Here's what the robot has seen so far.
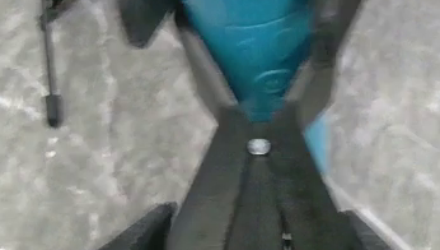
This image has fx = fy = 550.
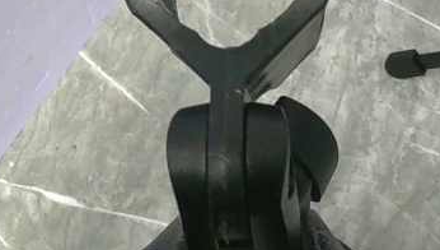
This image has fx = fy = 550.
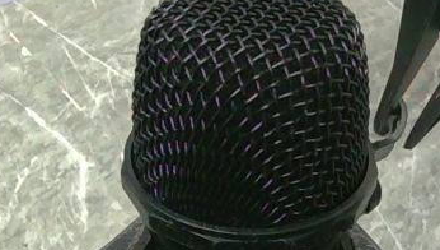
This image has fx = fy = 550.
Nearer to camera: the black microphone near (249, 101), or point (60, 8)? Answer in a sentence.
Of the two, the black microphone near (249, 101) and point (60, 8), the one nearest the camera is the black microphone near (249, 101).
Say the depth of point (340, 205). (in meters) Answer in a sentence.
From where the picture was taken, point (340, 205) is about 0.100 m away.
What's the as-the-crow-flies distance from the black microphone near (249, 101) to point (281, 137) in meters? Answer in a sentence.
The segment joining the black microphone near (249, 101) and point (281, 137) has a length of 0.008 m.
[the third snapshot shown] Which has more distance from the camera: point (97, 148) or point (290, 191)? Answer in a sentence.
Of point (290, 191) and point (97, 148), the camera is farther from point (97, 148).
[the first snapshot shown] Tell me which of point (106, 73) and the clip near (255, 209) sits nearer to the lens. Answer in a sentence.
Between point (106, 73) and the clip near (255, 209), the one closer to the camera is the clip near (255, 209).
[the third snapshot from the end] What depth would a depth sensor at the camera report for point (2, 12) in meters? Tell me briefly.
Point (2, 12) has a depth from the camera of 0.441 m.
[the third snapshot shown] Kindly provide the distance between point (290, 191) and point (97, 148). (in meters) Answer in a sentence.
In the real scene, point (290, 191) and point (97, 148) are separated by 0.466 m, point to point.
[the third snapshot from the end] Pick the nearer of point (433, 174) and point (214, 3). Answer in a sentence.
Of point (433, 174) and point (214, 3), the one in front from the camera's view is point (214, 3).
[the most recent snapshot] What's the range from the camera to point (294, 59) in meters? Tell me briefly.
The camera is separated from point (294, 59) by 0.089 m.
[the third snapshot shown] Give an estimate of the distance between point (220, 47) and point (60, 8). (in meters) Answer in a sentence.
The real-world distance between point (220, 47) and point (60, 8) is approximately 0.638 m.
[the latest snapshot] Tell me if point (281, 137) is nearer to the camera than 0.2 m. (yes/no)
yes
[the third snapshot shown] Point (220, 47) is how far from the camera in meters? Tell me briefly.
The distance from the camera to point (220, 47) is 0.089 m.
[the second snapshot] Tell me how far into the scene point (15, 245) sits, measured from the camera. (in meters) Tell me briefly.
Point (15, 245) is at a depth of 0.292 m.
